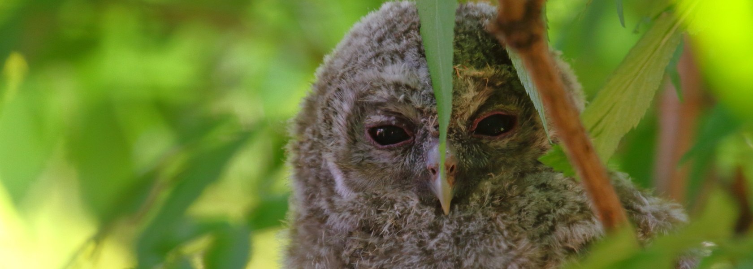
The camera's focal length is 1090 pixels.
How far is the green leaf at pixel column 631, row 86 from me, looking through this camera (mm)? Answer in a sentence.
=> Measured from the camera, the green leaf at pixel column 631, row 86 is 371mm away.
